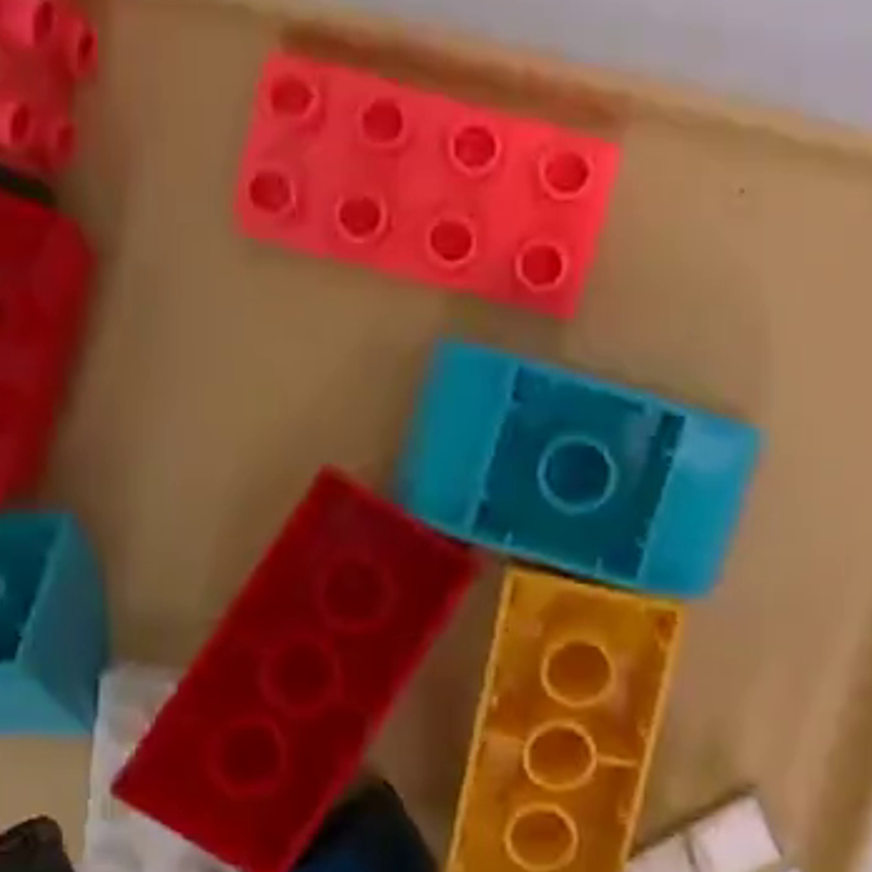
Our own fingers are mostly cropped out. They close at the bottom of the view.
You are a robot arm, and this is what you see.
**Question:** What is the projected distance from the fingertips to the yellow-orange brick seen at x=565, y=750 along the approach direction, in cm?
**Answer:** 7.1 cm

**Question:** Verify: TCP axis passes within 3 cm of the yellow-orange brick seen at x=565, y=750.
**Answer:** no

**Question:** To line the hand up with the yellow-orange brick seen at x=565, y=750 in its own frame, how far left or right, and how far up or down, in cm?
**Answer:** right: 0.3 cm and down: 4.5 cm

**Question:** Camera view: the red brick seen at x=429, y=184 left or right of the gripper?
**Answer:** left

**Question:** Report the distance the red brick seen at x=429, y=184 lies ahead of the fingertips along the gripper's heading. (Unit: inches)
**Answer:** 4.4 in

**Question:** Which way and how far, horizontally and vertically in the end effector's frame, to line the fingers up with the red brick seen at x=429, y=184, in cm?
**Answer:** left: 2.1 cm and up: 4.9 cm

